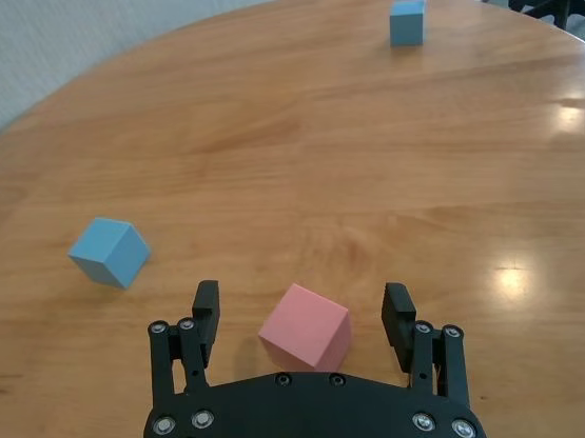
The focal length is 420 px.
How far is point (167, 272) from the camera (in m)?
0.26
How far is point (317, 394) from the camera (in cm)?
10.3
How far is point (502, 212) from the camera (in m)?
0.24
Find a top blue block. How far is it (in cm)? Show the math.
Pixel: (401, 8)
Endpoints: (391, 7), (424, 7)
Size in pixels = 424 - 391 = 33 px
Actual size ~ 2.9 cm
Distance = focal length * actual size / size in pixels = 420 * 2.9 / 33 = 36.9 cm
